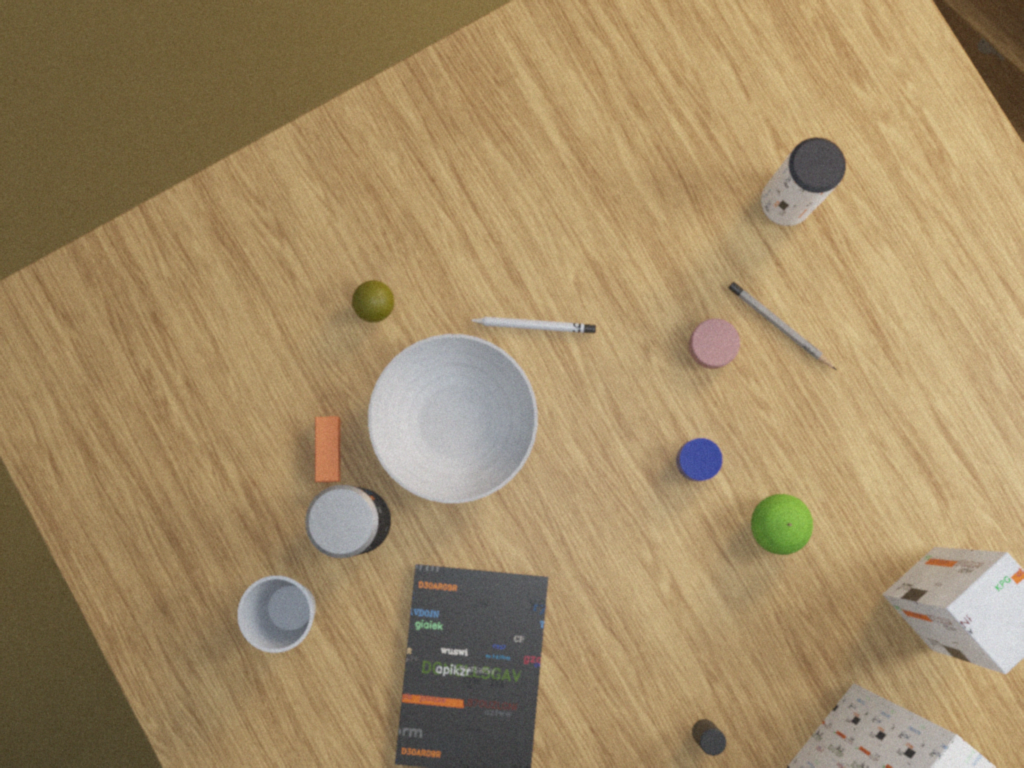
(1) The cylinder @ (714, 343) farther than the box @ (965, 605) by? I need it in millimeters. A rough figure will do. Digits only.
Solution: 184
(2) Is the book @ (471, 669) more distant from the camera than 1500 millimetres? Reply YES or NO.
Solution: NO
(3) Distance, the surface at (135, 345) to the cylinder @ (714, 343)? I need it in millimeters. A rough figure will do. Digits only.
Solution: 586
(4) Compute the depth of the surface at (518, 720) in camera coordinates. I need it in millimeters. A rough figure will do. Digits only.
Solution: 1168
